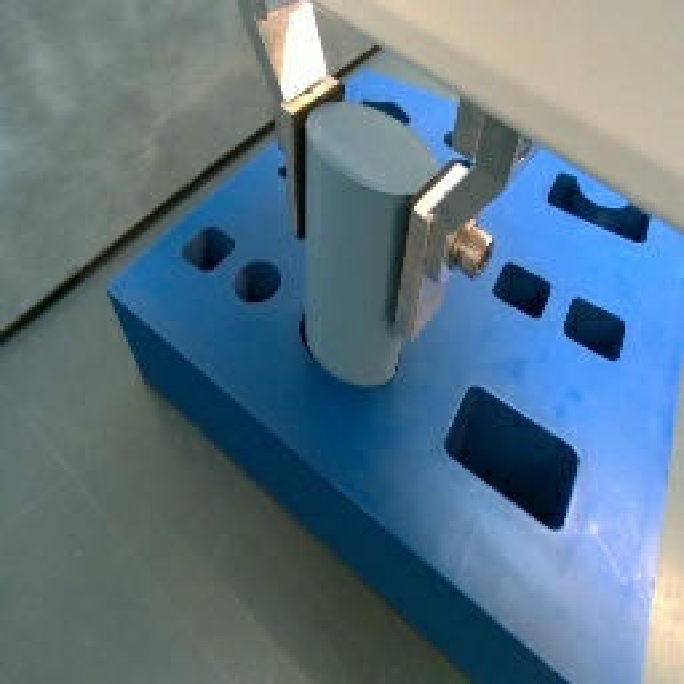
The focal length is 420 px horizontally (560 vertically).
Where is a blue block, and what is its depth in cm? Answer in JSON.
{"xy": [559, 530], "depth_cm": 13.7}
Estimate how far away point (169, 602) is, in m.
0.173
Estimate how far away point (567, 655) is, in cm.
11.8
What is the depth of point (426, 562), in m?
0.133
